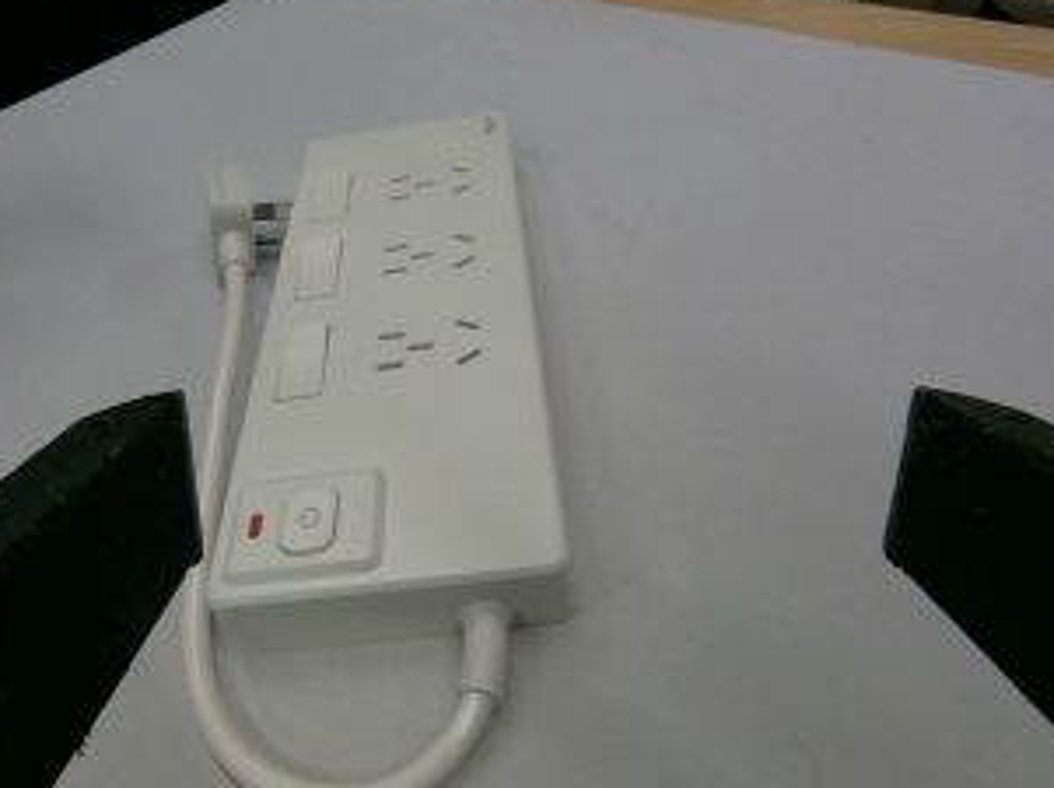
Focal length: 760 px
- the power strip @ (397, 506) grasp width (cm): 8.3
